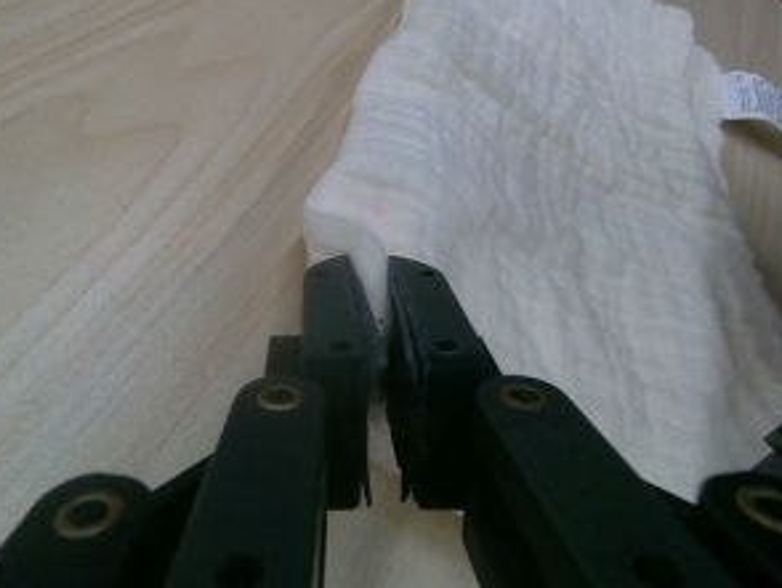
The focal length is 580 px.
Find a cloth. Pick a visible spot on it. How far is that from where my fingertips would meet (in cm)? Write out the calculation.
Where the fingertips would meet: pixel (363, 307), depth ≈ 11.4 cm
Cloth: pixel (522, 174), depth ≈ 18.3 cm
Ahead = object depth - fingertip depth = 18.3 - 11.4 = 6.9 cm
Right of the fingertips ≈ 5.6 cm
Down from the fingertips ≈ -3.8 cm
Straight-line distance = √(ahead² + right² + down²) = √(6.9² + 5.6² + (-3.8)²) = 9.7 cm
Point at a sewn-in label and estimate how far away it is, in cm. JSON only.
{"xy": [759, 102], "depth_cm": 27.1}
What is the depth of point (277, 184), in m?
0.151
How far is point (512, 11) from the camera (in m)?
0.227
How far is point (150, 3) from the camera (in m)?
0.166
